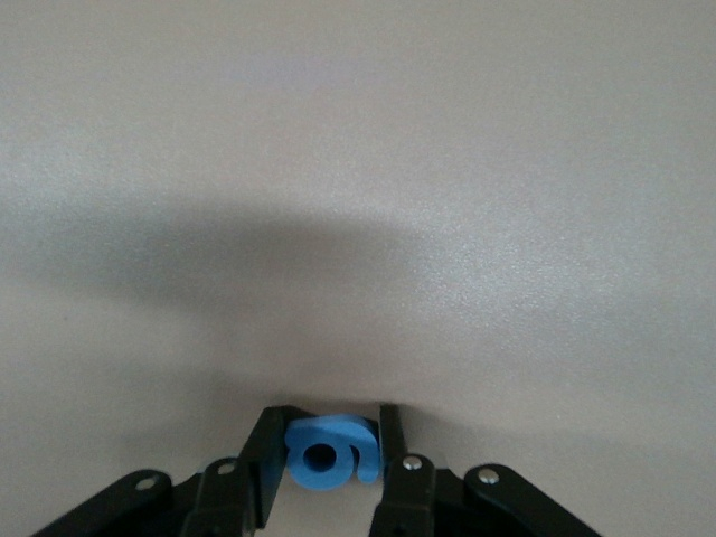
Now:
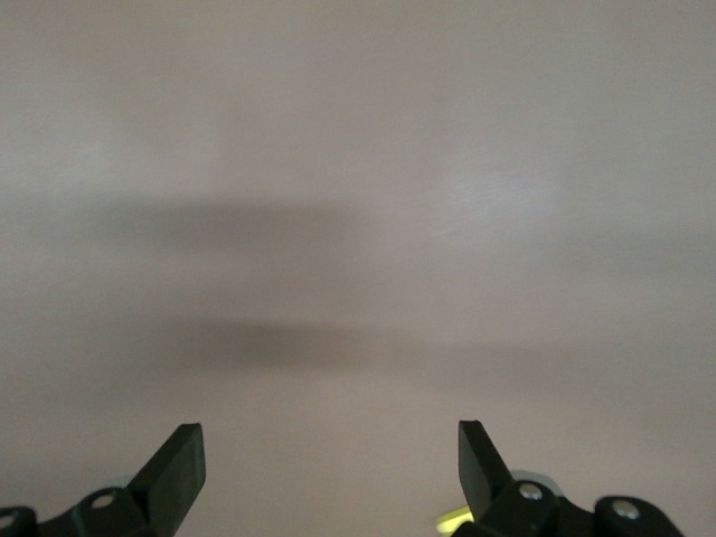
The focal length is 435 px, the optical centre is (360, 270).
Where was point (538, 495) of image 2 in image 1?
on the gripper
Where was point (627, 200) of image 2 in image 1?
[375, 259]
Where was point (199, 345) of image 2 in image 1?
out of view
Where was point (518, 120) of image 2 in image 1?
[181, 90]
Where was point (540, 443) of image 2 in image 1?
out of view
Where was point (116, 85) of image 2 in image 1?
out of view
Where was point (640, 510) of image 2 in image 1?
on the gripper
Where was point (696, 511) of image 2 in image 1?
out of view
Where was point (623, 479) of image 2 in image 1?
out of view
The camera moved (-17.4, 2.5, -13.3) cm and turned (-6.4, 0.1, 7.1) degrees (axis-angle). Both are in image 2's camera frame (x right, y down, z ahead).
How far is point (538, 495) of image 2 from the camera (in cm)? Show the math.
In image 1: it moves with the camera, so can't triangulate
Estimated depth ≈ 10.1 cm
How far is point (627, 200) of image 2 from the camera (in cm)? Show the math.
In image 1: (375, 259)
Lens distortion: small
Corrected for the turn = (375, 259) rotated by (6.4, -0.1, -7.1) degrees = (370, 208)
Parallax in x = 370 - 627 = -257 px
Pixels from centre = 370 - 360 = 10 px
Depth = (focal length × move right - pixels from centre × move ahead) / parallax = (435 × (-17.4) - 10 × (-13.3)) / (-257) = (-7569 - (-133)) / (-257) = -7436 / (-257) = 28.9 cm
